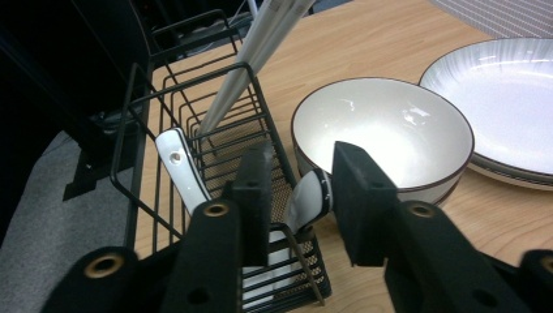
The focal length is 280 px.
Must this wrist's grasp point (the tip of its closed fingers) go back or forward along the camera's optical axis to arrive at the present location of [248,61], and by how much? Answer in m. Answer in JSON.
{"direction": "forward", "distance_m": 0.052}

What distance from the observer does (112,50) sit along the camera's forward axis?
4.294 ft

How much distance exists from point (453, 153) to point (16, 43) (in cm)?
134.7

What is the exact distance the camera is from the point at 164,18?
1388 mm

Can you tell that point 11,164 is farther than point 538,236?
Yes

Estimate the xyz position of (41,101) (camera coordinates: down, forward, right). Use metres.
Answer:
(-0.213, 1.065, -0.894)

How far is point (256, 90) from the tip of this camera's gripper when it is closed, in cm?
8.5

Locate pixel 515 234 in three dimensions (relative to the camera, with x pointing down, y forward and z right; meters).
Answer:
(0.057, 0.209, 0.178)

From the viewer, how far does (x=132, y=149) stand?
4.349 feet

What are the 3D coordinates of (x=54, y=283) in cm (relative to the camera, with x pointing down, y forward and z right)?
(43.5, 96.5, -76.4)

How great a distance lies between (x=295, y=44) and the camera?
0.46m

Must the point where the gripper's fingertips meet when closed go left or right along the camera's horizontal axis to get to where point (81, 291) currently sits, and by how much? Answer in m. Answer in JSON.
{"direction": "left", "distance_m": 0.045}

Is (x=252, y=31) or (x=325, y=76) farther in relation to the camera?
(x=325, y=76)

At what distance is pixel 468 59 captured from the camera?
30.0 centimetres

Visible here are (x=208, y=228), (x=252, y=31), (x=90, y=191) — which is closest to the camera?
(x=208, y=228)

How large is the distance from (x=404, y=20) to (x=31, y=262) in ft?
4.57

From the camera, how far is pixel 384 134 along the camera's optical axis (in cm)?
21.7

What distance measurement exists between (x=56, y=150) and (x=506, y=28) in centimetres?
182.8

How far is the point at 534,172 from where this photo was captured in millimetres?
196

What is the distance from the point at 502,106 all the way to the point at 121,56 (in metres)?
1.50

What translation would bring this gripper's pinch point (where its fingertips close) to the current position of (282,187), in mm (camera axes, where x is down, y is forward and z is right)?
(21, 159, -4)

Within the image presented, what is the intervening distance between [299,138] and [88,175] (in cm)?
139.2

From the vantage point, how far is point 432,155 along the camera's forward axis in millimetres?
188

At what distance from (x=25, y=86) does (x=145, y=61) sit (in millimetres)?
503

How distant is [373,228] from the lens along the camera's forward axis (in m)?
0.08

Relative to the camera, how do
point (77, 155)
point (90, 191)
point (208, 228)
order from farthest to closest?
point (77, 155) > point (90, 191) > point (208, 228)

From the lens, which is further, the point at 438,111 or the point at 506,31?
the point at 506,31
